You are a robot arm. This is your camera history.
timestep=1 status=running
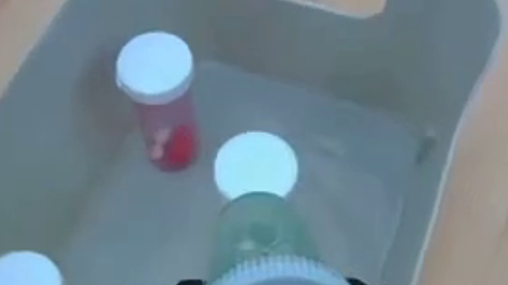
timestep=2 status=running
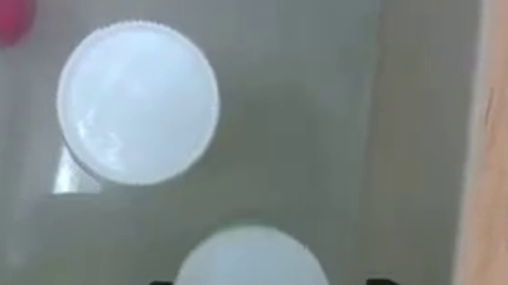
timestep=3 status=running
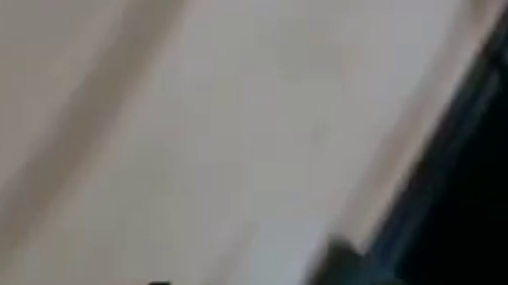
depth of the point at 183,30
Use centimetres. 21.5 centimetres
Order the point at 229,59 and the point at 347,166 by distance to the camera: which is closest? the point at 229,59
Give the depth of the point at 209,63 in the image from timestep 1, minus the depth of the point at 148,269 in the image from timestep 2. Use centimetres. 13.5 centimetres
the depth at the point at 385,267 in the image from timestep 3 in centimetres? 28.2 centimetres
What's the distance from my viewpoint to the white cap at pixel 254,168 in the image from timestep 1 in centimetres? 18.8 centimetres
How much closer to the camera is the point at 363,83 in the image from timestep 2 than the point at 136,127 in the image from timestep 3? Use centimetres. 4.7 centimetres
